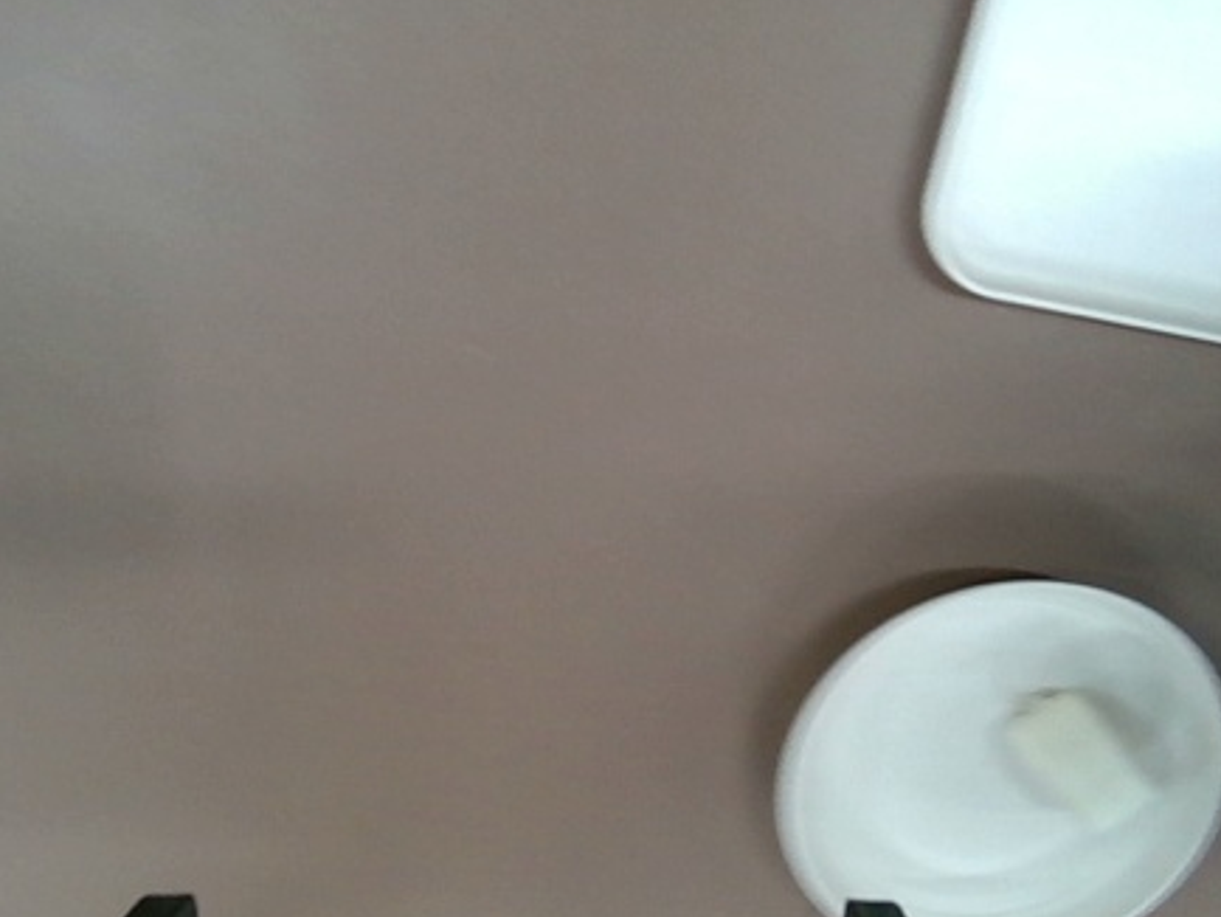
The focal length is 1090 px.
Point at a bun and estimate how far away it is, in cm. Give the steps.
Pixel: (1081, 744)
Edges: (1030, 784), (1115, 735)
Apparent span = sqrt((1115 - 1030)**2 + (784 - 735)**2) = 98 px
Real span ~ 4.4 cm
Depth = focal length * real span / apparent span = 1090 * 4.4 / 98 = 48.9 cm
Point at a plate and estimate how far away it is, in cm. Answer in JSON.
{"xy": [912, 808], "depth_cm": 51.6}
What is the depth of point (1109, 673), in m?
0.492
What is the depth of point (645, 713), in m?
0.503
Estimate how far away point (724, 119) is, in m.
0.418
